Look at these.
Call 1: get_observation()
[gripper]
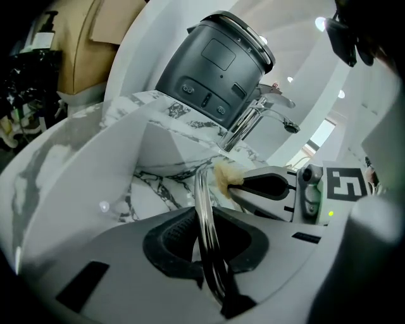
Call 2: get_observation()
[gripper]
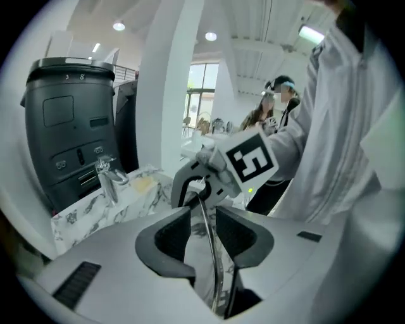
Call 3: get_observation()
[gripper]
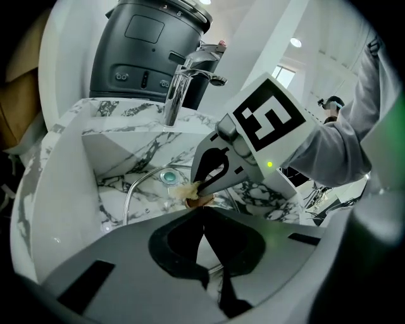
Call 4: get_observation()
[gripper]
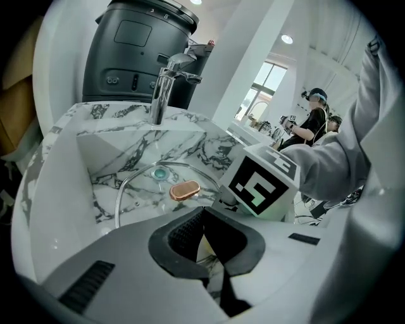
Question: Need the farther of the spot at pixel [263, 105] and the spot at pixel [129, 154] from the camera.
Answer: The spot at pixel [263, 105].

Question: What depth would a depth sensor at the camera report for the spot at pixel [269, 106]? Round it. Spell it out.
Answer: Three hundred fifteen centimetres.

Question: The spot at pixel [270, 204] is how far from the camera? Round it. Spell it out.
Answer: Eight centimetres.

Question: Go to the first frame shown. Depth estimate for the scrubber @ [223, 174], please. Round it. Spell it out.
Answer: Sixteen centimetres.

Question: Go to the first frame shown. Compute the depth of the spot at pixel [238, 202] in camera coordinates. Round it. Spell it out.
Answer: Fourteen centimetres.

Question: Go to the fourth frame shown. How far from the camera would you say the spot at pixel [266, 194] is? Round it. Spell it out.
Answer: Nine centimetres.

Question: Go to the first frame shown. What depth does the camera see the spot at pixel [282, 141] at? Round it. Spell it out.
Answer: Forty-two centimetres.

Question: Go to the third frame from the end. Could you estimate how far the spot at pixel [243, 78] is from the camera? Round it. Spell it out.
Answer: Three hundred twenty-eight centimetres.

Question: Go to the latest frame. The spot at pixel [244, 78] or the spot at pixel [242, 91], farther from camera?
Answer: The spot at pixel [242, 91].

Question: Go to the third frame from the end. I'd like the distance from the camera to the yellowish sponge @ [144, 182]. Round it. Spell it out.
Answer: Thirty-nine centimetres.

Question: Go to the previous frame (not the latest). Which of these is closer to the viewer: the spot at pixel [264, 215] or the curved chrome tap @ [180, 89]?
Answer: The curved chrome tap @ [180, 89].

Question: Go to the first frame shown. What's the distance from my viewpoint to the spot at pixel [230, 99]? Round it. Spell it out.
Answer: Fifty-four centimetres.

